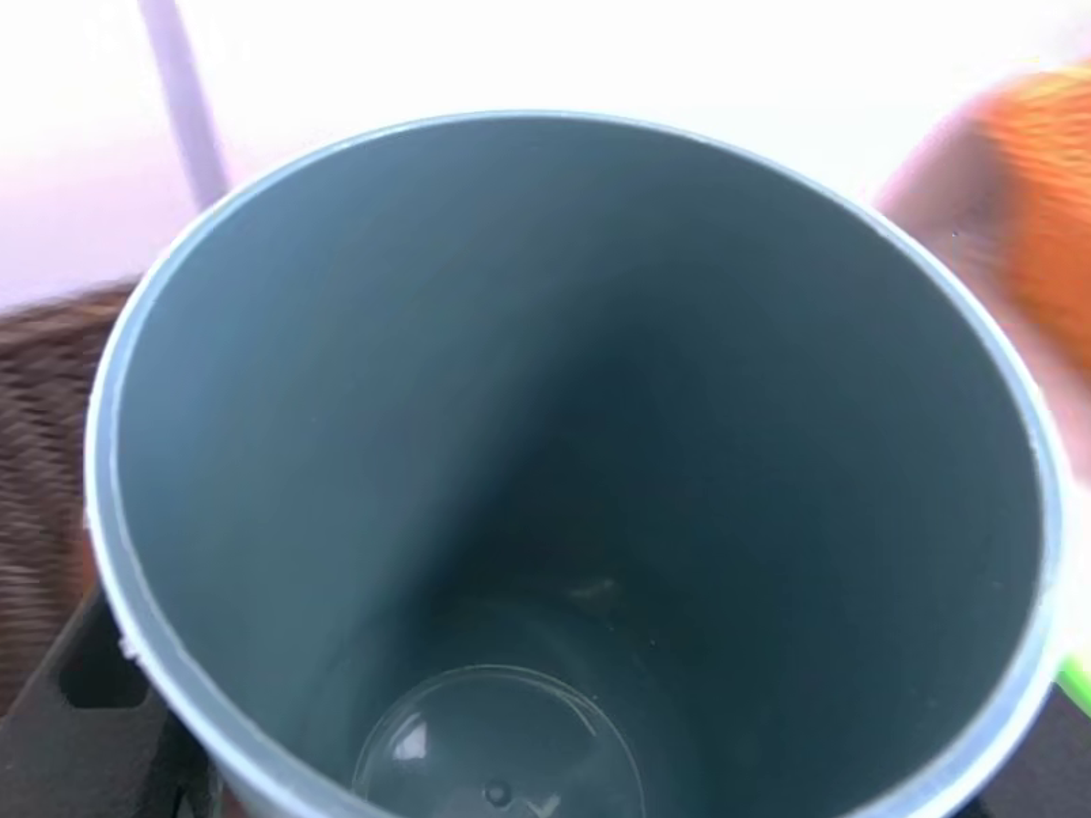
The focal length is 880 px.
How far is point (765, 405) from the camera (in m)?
0.10
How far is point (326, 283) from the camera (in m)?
0.10
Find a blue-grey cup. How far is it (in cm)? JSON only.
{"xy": [572, 449], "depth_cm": 13.3}
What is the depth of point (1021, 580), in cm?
6.9
